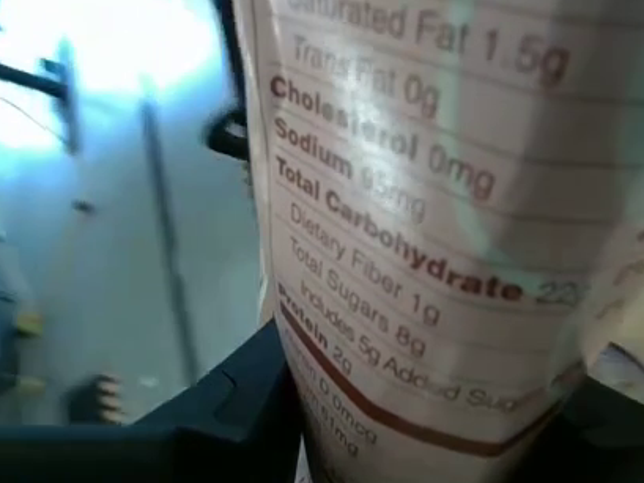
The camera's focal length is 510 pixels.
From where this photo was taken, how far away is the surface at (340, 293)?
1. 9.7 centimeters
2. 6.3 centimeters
2
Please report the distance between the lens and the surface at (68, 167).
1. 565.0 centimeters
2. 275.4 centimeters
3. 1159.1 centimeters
2
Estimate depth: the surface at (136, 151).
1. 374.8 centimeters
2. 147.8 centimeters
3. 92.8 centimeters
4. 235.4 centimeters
4
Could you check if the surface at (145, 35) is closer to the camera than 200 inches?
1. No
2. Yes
2
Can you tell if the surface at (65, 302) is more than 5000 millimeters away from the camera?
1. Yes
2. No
2
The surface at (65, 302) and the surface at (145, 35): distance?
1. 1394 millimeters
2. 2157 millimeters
1
